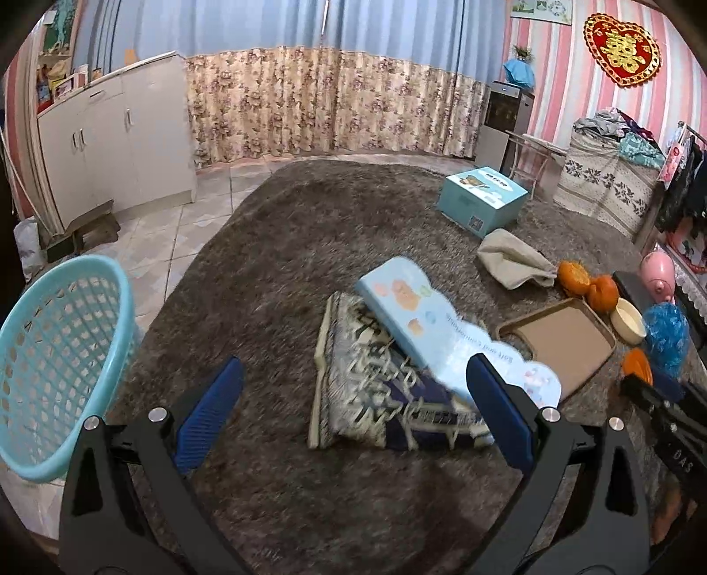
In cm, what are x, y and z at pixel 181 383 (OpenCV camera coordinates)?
(-9.8, 5.8, 12.6)

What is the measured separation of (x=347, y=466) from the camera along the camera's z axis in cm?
10.9

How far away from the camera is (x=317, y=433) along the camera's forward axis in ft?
0.391

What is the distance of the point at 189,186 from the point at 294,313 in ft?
5.229

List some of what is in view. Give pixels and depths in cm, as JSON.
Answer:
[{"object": "snack bag", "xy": [376, 389], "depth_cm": 12.9}]

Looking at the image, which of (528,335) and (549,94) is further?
(549,94)

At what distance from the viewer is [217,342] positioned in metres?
0.151

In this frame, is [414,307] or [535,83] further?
[535,83]

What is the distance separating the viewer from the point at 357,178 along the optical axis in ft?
1.106

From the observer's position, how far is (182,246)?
1.065 metres

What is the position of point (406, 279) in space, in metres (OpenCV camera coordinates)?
(0.034, -0.002, 0.171)

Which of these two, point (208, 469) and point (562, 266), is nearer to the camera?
point (208, 469)

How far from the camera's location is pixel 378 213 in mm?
284

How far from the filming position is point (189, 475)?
0.090 meters

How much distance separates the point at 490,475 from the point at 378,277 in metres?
0.133

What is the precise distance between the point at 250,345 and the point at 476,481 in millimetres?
150

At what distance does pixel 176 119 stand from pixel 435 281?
1.573 meters

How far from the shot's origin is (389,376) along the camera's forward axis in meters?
0.139
